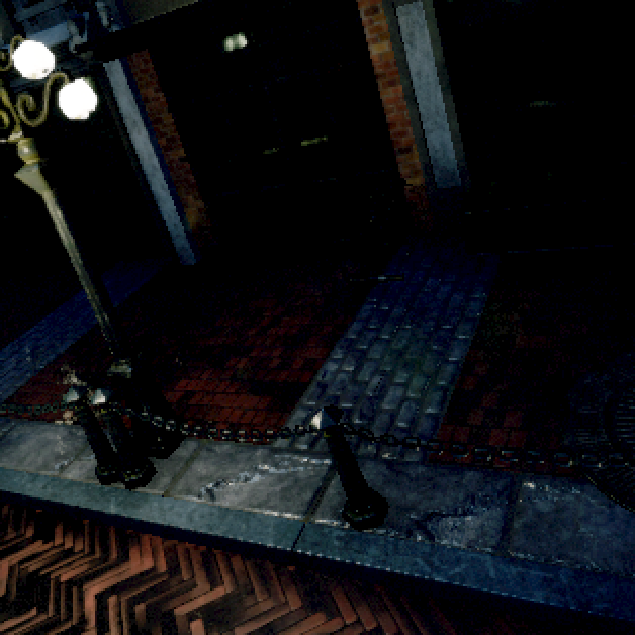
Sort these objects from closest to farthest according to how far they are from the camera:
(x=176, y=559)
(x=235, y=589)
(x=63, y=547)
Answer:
(x=235, y=589) < (x=176, y=559) < (x=63, y=547)

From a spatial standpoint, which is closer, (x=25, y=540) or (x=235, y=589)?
(x=235, y=589)

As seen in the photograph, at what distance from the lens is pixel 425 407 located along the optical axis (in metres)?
5.21

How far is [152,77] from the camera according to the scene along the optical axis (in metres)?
8.16

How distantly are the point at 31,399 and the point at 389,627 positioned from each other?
16.1ft

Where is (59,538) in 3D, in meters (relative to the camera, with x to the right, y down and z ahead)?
(-2.08, 1.74, 5.21)

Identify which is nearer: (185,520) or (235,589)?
(235,589)

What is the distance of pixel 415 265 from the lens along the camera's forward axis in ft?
24.2

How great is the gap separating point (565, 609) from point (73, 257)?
12.6 feet

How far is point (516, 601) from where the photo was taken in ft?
12.2

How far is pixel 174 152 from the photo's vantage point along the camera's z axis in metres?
8.69

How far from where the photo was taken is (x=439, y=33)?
6535 mm

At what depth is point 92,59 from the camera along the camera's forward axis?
322 inches

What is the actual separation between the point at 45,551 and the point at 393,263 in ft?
15.0

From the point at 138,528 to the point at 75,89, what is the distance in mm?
3259

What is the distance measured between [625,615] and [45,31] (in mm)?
9062

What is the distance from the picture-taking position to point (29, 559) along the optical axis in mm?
5110

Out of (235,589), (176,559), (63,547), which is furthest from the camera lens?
(63,547)

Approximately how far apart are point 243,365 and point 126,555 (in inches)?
86.3

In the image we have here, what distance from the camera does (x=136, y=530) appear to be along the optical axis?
16.6 feet

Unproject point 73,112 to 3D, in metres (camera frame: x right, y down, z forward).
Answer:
(-1.61, -1.35, 3.98)

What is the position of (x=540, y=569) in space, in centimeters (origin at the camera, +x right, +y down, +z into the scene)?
(117, 132, 379)
